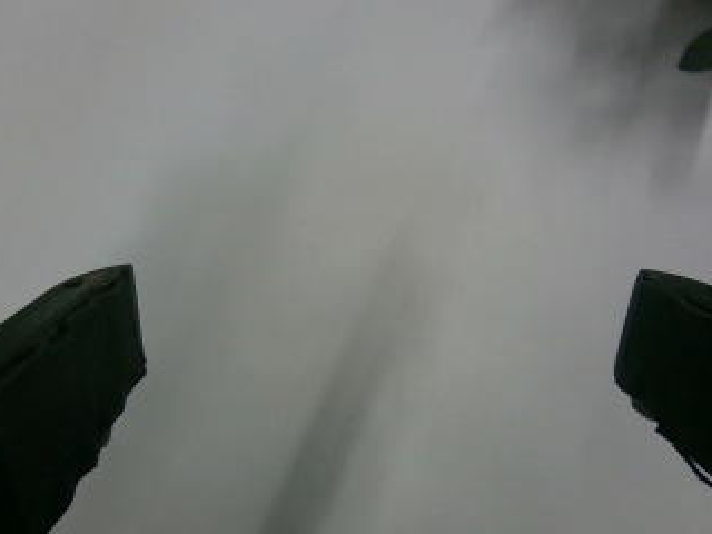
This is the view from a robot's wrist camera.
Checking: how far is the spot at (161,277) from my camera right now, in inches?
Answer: 8.3in
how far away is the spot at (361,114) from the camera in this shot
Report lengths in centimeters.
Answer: 24.8cm
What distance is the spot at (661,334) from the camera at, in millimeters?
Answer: 81mm
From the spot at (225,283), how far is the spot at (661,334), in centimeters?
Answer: 17.1cm
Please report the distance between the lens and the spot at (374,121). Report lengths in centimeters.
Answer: 24.7cm
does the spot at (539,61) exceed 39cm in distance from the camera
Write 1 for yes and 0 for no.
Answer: 0
